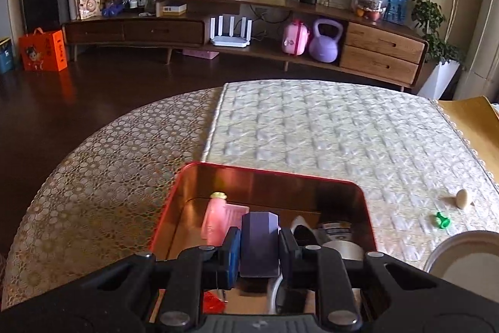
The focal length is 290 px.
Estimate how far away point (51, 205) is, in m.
0.289
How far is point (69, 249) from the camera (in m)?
0.251
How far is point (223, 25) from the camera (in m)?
1.680
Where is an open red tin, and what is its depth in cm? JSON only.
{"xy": [274, 175], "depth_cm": 27.9}
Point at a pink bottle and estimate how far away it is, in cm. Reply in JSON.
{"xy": [215, 217], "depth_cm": 27.1}
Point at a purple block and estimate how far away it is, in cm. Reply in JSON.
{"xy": [259, 243], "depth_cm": 14.3}
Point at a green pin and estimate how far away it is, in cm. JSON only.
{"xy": [441, 219], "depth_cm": 32.2}
